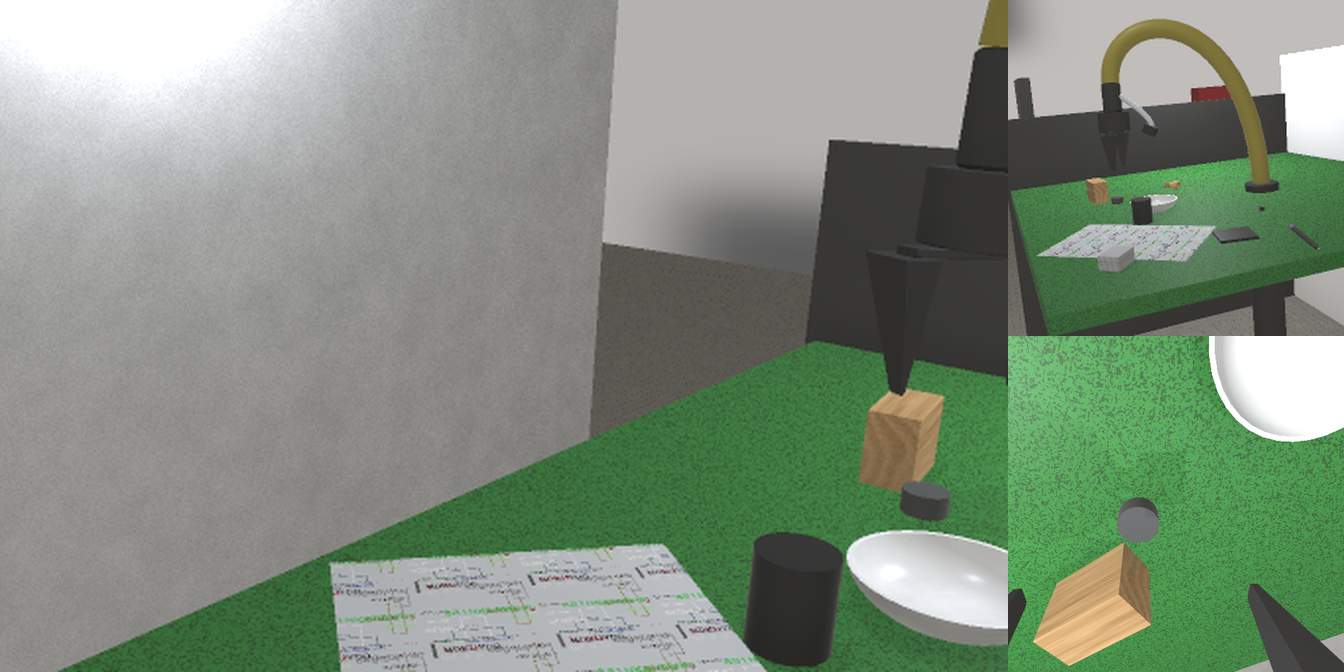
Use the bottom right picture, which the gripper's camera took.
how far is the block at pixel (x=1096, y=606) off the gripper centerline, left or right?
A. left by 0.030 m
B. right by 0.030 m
A. left by 0.030 m
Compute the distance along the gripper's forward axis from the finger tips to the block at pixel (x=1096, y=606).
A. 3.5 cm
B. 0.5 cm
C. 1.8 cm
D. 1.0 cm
A. 3.5 cm
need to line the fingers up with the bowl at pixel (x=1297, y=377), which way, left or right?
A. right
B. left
A. right
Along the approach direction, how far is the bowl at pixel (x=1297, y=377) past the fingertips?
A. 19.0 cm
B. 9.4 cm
B. 9.4 cm
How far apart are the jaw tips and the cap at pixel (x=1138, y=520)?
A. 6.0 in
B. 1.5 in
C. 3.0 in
C. 3.0 in
